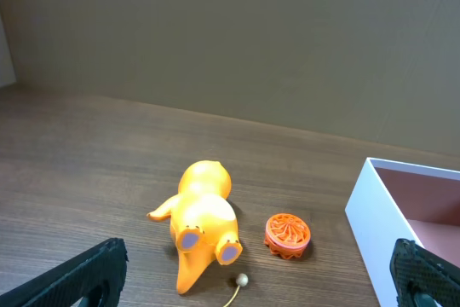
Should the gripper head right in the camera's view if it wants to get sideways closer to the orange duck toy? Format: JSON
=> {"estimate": "no"}
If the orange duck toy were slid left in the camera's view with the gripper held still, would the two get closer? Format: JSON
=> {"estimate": "no"}
